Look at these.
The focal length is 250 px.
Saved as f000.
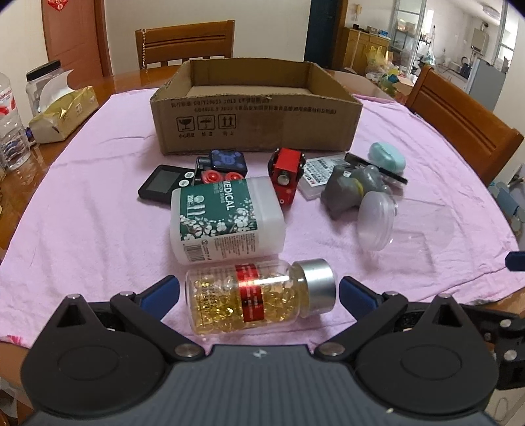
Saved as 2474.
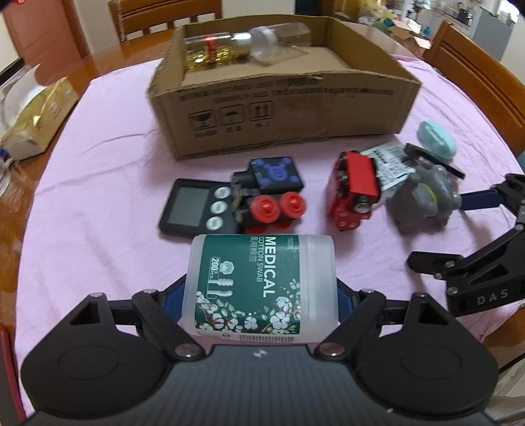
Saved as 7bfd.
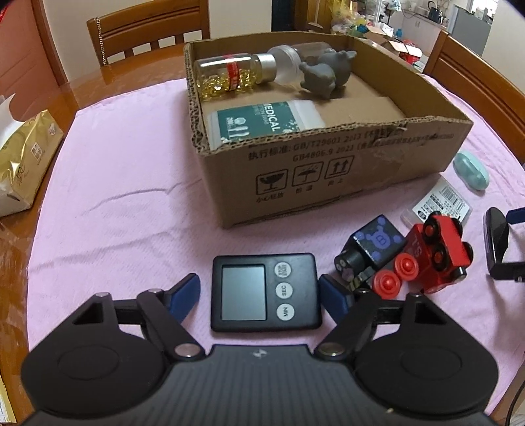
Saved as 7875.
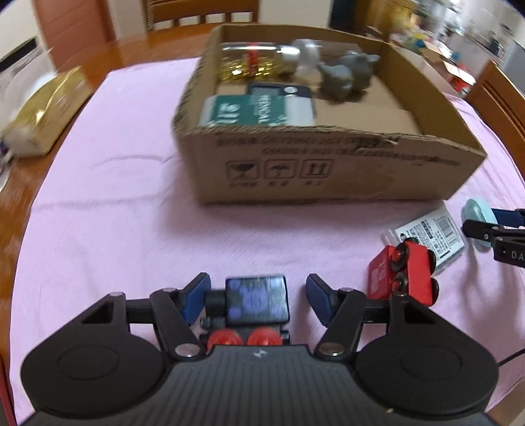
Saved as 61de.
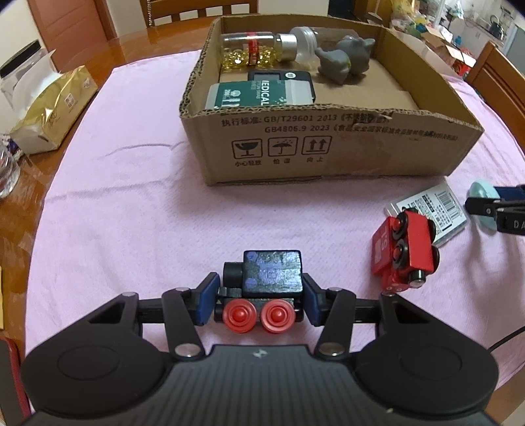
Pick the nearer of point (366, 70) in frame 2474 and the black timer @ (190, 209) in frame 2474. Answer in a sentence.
That's the black timer @ (190, 209) in frame 2474.
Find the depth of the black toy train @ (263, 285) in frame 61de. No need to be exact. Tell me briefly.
Around 5 in.
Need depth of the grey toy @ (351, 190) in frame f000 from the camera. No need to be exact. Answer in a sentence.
The grey toy @ (351, 190) in frame f000 sits about 8 in away.
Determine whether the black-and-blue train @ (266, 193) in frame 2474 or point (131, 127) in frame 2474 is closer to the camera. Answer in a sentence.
The nearer one is the black-and-blue train @ (266, 193) in frame 2474.
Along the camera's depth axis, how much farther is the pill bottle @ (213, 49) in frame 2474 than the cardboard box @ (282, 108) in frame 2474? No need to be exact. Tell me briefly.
Roughly 3 in farther from the camera.
